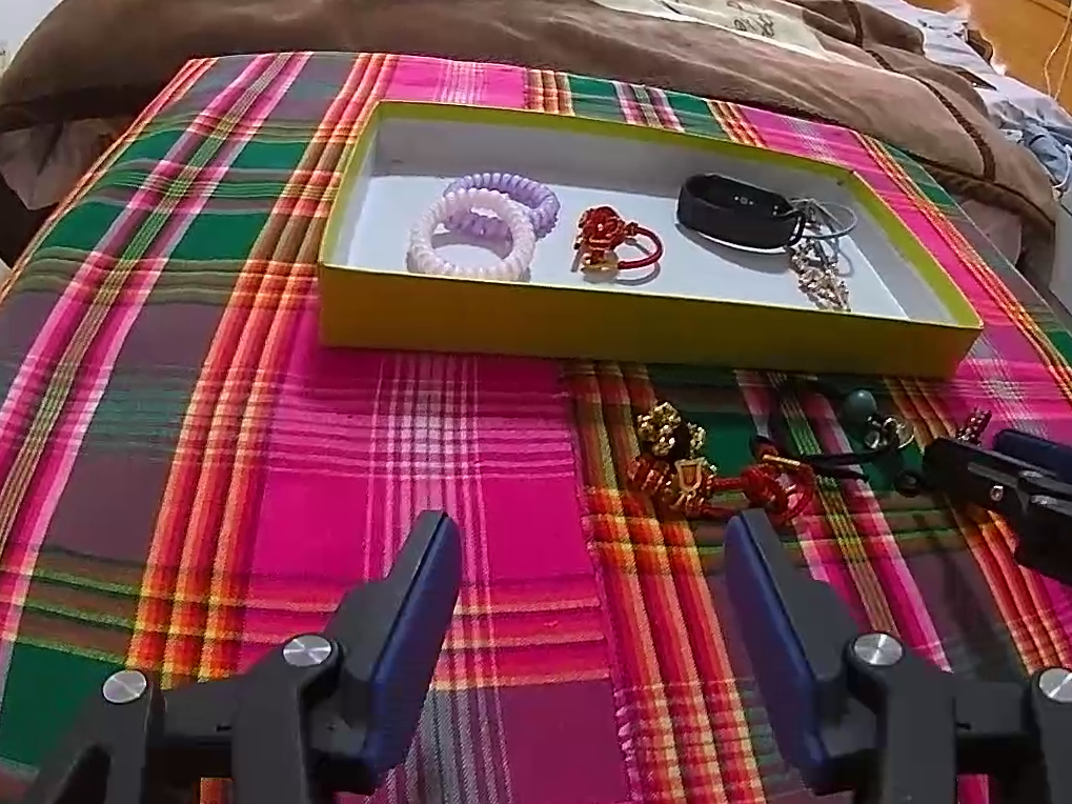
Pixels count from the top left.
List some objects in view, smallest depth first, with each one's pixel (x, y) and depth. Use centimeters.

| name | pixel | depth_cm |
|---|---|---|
| red hair tie | [672, 467] | 20.2 |
| black hair tie | [885, 440] | 23.4 |
| pink coiled hair tie | [466, 202] | 27.0 |
| red hair tie | [601, 230] | 27.7 |
| purple coiled hair tie | [543, 205] | 29.1 |

